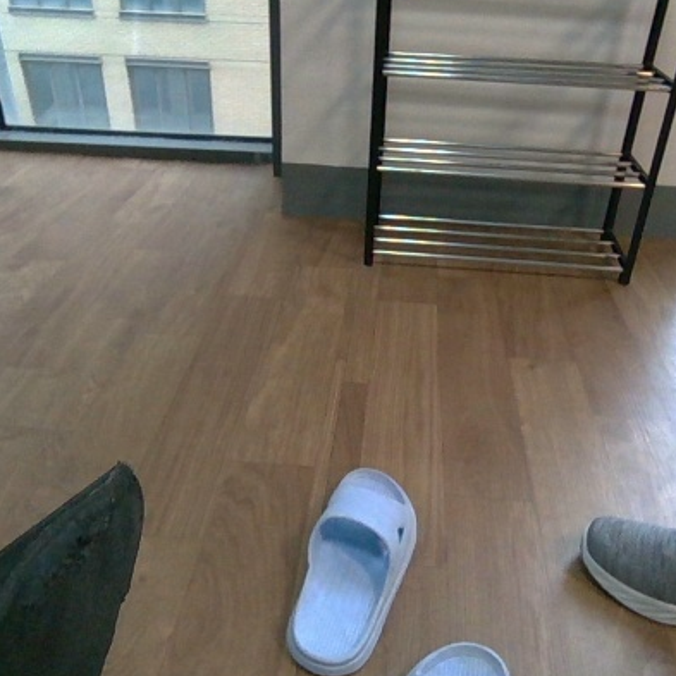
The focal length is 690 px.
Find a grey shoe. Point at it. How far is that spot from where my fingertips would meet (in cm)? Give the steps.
Where the fingertips would meet: at (413, 489), depth ≈ 10.2 cm
Grey shoe: at (651, 566), depth ≈ 67.3 cm
Forward = object depth - fingertip depth = 67.3 - 10.2 = 57.1 cm
Right of the fingertips ≈ 28.5 cm
Down from the fingertips ≈ 19.8 cm
Distance = √(forward² + right² + down²) = √(57.1² + 28.5² + 19.8²) = 66.8 cm
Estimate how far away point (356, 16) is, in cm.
125.2
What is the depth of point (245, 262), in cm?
132.5
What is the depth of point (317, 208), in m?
1.469
